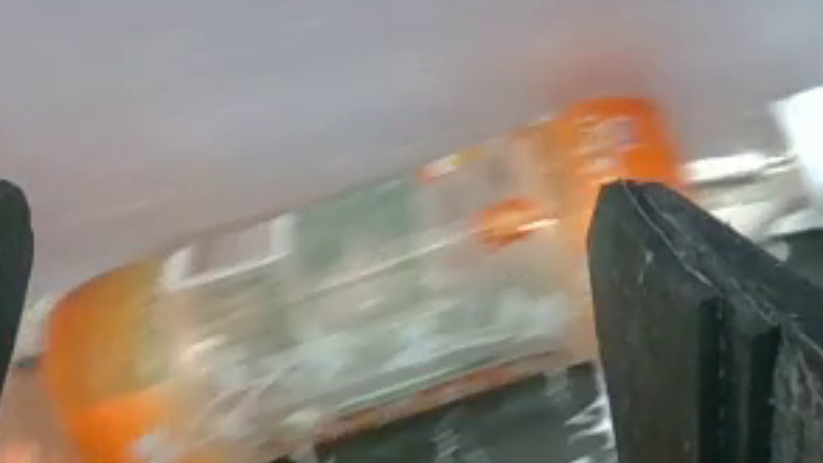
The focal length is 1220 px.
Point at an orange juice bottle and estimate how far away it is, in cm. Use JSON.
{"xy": [391, 298], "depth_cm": 30.0}
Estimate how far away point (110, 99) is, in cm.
31.1
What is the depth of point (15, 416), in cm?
33.0
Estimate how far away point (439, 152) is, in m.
0.347
